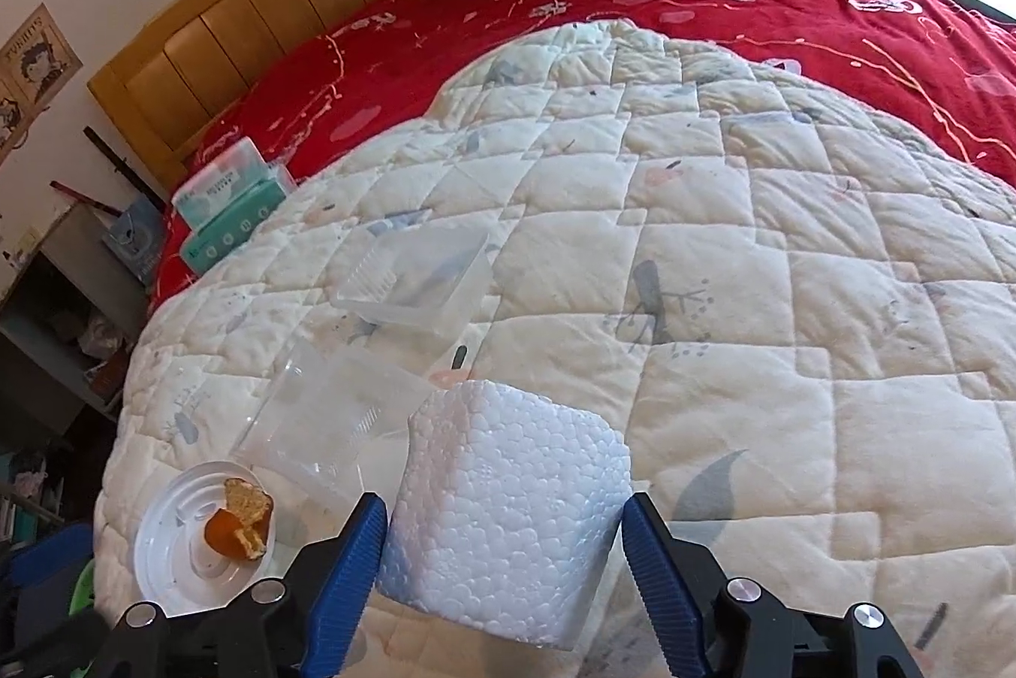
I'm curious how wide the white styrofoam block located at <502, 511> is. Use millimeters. It's about 57 millimeters across.
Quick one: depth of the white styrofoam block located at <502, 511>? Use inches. Roughly 4.2 inches from the viewpoint.
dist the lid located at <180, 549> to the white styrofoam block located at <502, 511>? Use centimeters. It comes to 21.9 centimeters.
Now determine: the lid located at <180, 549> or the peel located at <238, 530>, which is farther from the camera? The lid is more distant.
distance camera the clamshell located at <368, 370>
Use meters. The depth is 0.242 meters.
